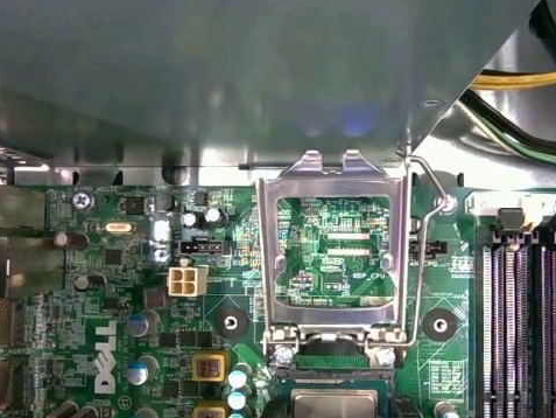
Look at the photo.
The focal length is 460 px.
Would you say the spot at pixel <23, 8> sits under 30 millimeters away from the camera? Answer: No
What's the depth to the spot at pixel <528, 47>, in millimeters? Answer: Around 175 millimeters
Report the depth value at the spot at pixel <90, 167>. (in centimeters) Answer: Around 18.8 centimeters
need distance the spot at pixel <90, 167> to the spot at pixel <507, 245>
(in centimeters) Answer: Around 15.9 centimeters
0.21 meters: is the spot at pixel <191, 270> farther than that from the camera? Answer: No
